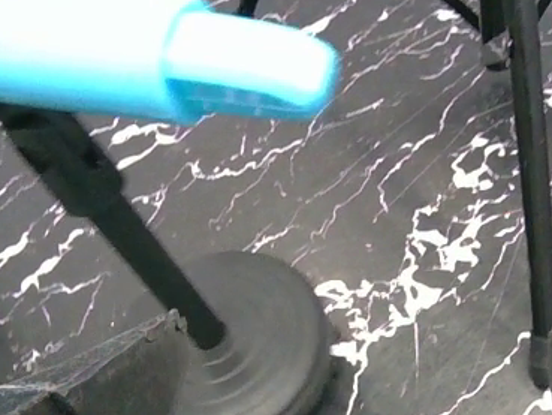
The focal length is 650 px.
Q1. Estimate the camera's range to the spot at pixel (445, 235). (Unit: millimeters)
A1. 368 millimeters from the camera.

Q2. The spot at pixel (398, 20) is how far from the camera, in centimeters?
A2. Close to 48.6 centimeters.

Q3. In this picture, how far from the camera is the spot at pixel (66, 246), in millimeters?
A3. It's roughly 460 millimeters from the lens.

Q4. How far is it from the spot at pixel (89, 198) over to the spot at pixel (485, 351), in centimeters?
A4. Roughly 20.7 centimeters.

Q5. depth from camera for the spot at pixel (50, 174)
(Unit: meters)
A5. 0.220 meters or so.

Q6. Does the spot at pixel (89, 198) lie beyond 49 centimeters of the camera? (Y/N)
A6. N

